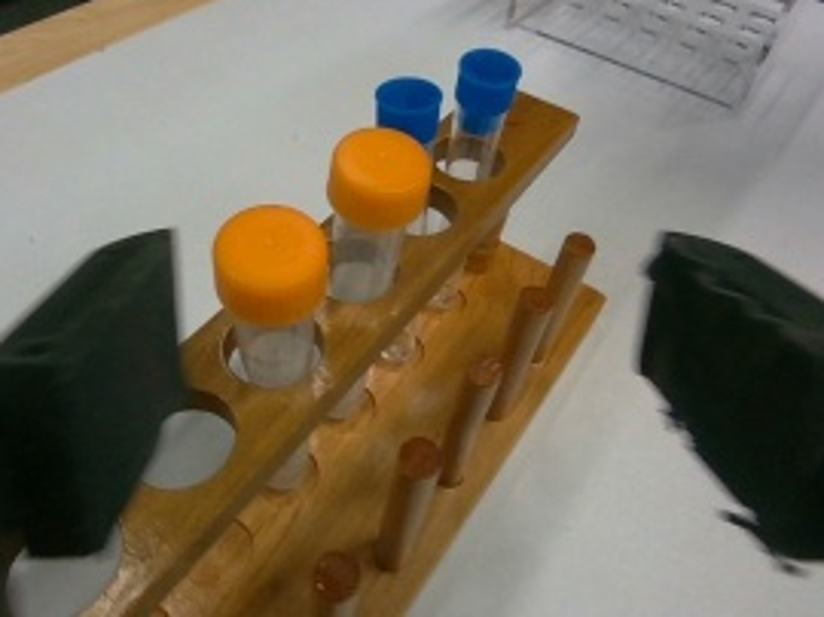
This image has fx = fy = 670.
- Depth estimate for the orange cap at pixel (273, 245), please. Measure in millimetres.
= 118
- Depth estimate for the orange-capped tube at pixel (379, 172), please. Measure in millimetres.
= 134
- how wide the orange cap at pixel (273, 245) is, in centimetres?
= 2.0
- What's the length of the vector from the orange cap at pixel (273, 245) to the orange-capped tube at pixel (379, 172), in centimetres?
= 3.0
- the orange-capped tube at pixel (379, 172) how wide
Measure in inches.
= 0.7
